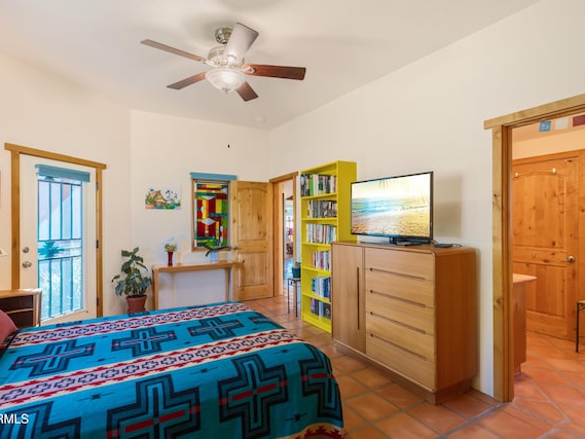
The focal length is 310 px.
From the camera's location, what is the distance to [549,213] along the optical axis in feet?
12.1

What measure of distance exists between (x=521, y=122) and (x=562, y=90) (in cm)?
26

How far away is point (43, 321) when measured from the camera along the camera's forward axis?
10.3 ft

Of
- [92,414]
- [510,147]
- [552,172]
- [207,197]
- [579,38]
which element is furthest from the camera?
[207,197]

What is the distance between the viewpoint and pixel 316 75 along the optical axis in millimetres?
3181

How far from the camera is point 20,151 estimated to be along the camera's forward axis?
113 inches

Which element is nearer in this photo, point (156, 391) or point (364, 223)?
point (156, 391)

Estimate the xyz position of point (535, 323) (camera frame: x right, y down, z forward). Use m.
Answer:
(2.85, 1.22, 3.74)

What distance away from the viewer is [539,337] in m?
3.55

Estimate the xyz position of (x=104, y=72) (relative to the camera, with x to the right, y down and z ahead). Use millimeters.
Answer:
(-1907, -1484, 3083)

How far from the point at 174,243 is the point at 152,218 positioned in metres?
0.46

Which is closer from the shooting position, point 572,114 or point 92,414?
point 92,414

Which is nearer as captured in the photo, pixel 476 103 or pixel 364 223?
pixel 476 103

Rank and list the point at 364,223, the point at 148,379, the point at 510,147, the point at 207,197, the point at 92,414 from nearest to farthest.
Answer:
the point at 92,414 → the point at 148,379 → the point at 510,147 → the point at 364,223 → the point at 207,197

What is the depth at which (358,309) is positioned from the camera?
287cm

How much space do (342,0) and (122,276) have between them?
3943mm

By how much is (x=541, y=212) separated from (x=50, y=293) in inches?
222

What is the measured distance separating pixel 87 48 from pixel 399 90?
2.85 m

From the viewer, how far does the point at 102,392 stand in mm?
1241

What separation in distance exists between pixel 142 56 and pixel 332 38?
1.69 m

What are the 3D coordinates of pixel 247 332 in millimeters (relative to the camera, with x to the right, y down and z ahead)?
(-284, 704, 1918)

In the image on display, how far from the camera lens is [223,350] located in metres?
1.66

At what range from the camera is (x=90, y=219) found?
3.69 meters
